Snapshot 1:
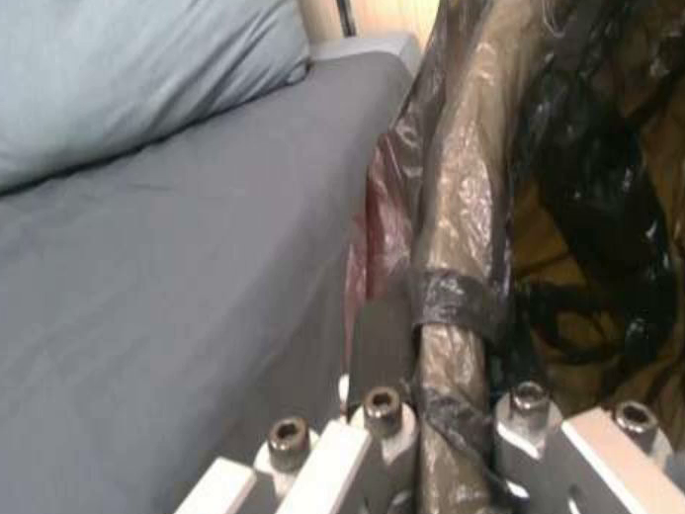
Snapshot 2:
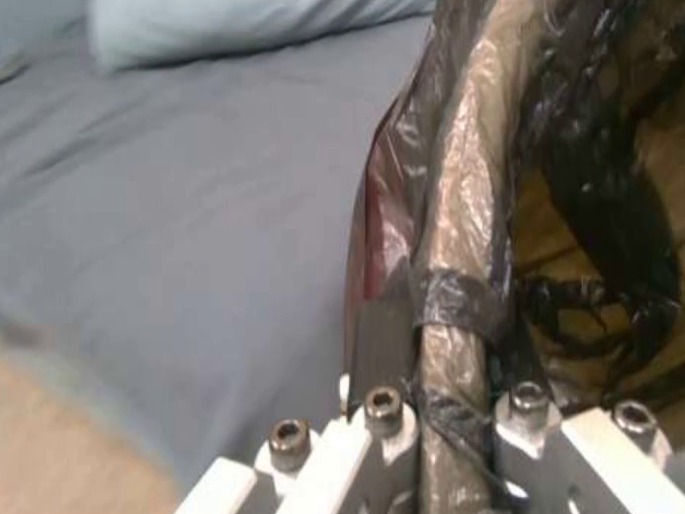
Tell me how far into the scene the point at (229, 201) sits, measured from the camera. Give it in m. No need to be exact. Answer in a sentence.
The point at (229, 201) sits about 0.51 m away.
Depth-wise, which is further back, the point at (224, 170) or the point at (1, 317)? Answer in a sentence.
It would be the point at (224, 170).
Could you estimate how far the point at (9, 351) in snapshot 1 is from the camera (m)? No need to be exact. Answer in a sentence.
That's 0.49 m.
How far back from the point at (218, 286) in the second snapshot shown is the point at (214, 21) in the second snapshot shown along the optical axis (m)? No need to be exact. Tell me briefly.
0.46 m, approximately.
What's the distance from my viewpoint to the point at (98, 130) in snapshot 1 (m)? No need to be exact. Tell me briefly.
0.78 m or so.
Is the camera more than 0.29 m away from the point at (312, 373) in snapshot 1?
Yep
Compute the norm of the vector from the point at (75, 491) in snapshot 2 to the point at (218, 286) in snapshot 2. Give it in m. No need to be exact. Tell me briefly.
About 0.47 m, straight-line.
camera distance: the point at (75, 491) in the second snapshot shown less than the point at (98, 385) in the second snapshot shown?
Nope
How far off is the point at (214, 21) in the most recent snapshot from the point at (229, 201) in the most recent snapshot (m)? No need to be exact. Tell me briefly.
~0.46 m
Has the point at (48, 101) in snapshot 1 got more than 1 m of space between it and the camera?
Nope
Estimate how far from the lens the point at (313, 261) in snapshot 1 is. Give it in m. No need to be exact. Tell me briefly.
Somewhere near 0.51 m.
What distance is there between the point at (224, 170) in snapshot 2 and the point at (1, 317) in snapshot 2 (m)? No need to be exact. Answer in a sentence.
That's roughly 0.23 m.
